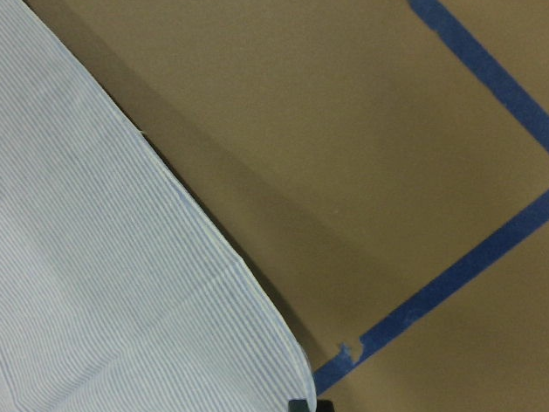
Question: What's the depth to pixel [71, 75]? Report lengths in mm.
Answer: 210mm

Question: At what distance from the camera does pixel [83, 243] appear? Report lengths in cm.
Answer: 21.2cm

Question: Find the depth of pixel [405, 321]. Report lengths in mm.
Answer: 184mm

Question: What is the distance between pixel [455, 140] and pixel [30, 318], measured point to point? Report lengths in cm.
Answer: 23.6cm

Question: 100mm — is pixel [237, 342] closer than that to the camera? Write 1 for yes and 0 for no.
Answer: 0

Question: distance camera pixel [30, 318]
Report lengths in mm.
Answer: 222mm

